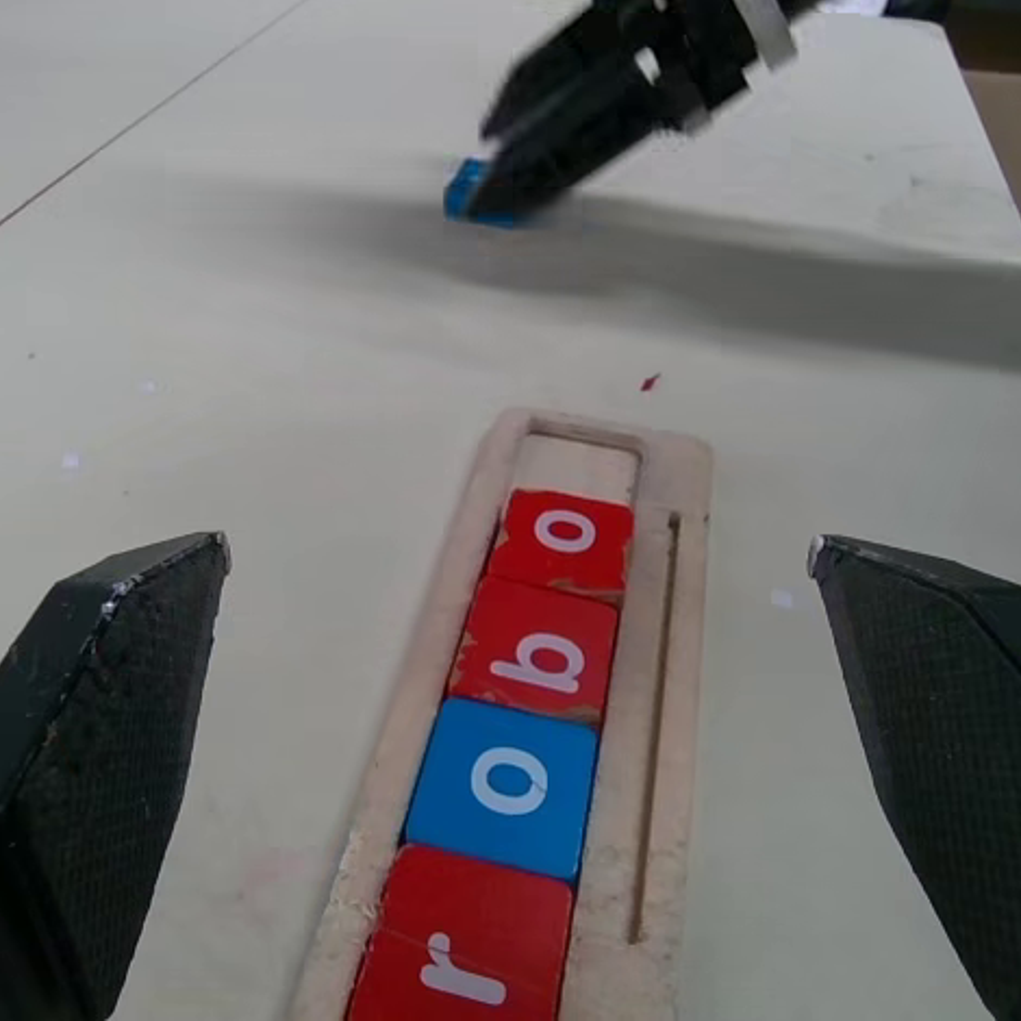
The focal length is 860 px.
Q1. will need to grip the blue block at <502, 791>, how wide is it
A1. 3.1 centimeters

